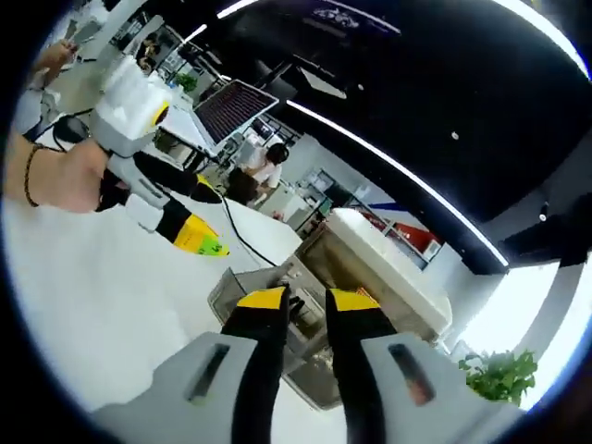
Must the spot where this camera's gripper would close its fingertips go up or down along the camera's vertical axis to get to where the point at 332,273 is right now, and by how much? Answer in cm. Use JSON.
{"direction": "down", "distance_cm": 3.1}

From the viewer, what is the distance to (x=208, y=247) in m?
0.16

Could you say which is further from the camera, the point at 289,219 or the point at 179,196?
the point at 289,219

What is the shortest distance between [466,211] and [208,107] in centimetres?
422.7

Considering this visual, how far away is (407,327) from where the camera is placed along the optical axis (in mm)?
178

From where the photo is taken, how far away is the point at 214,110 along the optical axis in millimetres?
596

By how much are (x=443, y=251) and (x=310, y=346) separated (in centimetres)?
539.6

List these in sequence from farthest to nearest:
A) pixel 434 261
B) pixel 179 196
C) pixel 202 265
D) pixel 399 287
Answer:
pixel 434 261
pixel 179 196
pixel 202 265
pixel 399 287

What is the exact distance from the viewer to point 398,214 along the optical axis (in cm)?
488.0

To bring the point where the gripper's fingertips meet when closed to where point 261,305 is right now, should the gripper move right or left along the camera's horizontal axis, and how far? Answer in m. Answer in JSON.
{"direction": "left", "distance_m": 0.031}

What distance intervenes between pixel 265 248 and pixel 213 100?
0.61 m

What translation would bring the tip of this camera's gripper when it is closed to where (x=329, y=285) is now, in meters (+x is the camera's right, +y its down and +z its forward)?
(0.021, 0.046, 0.105)

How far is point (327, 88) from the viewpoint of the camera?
3154mm

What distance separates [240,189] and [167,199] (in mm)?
1978

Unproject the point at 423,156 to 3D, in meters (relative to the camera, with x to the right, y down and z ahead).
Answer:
(2.155, -0.889, 3.002)

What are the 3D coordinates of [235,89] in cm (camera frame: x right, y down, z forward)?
(-27.0, -45.6, 63.3)

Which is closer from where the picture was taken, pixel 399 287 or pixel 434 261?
pixel 399 287

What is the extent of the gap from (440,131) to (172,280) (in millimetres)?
3159

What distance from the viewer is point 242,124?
51.1cm

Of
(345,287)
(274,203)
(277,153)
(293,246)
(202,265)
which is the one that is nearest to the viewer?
(345,287)

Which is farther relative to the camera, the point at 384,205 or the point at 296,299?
the point at 384,205

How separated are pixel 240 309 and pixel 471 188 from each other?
144.31 inches

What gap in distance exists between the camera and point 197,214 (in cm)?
43.5

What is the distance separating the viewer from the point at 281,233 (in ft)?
2.99

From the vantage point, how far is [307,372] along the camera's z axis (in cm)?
19.9

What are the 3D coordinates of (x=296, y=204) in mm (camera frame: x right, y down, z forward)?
(-150, -16, 3680)

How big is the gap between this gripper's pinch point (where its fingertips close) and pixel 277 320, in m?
0.07
